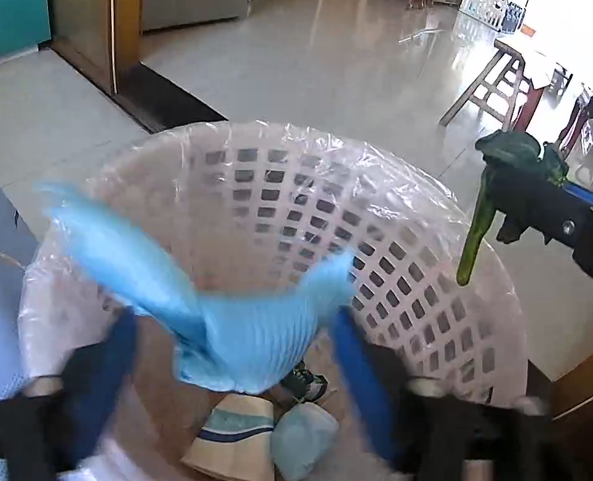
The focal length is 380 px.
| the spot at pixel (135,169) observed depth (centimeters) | 20.4 |
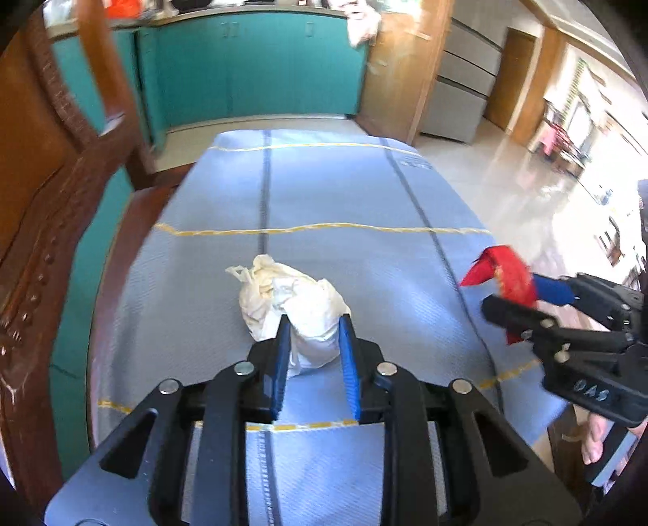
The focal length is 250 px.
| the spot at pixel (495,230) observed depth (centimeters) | 101.8 |
